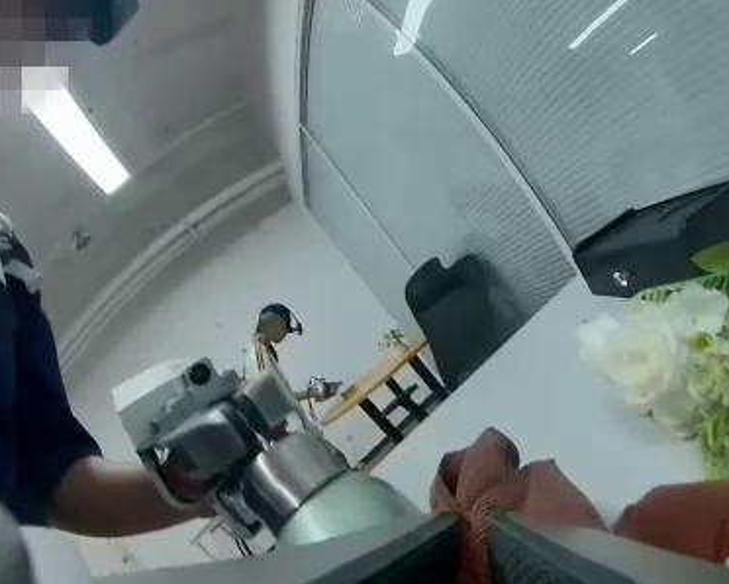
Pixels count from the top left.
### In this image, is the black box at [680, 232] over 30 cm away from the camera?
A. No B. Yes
A

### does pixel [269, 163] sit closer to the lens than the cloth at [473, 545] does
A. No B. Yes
A

